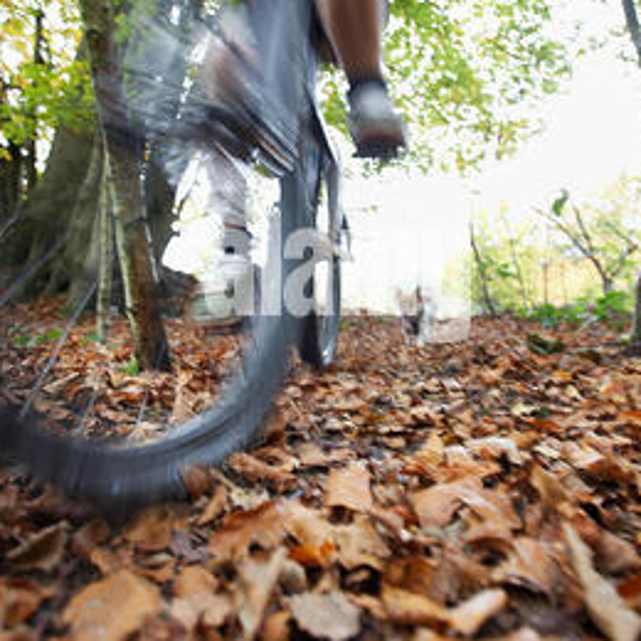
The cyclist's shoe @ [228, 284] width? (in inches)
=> The physical width of the cyclist's shoe @ [228, 284] comes out to 3.5 inches.
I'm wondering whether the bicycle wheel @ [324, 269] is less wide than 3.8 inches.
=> Yes.
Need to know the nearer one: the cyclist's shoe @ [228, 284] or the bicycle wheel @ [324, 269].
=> Between the cyclist's shoe @ [228, 284] and the bicycle wheel @ [324, 269], the one closer to the camera is the cyclist's shoe.
